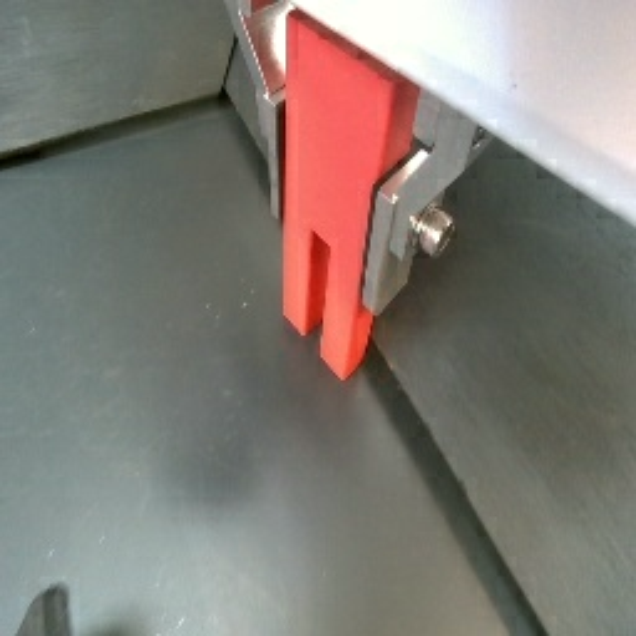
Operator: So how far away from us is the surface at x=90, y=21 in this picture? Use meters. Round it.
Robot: 0.23 meters or so.
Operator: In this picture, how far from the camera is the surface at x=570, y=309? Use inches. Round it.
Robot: Looks like 5 inches.
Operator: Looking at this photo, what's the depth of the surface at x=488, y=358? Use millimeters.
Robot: 141 millimeters from the camera.
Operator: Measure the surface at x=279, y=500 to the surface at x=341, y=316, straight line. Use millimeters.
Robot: About 57 millimeters, straight-line.
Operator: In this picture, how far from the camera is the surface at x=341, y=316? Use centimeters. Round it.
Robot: The surface at x=341, y=316 sits about 15 centimeters away.
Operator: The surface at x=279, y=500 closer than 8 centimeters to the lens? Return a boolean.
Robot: False
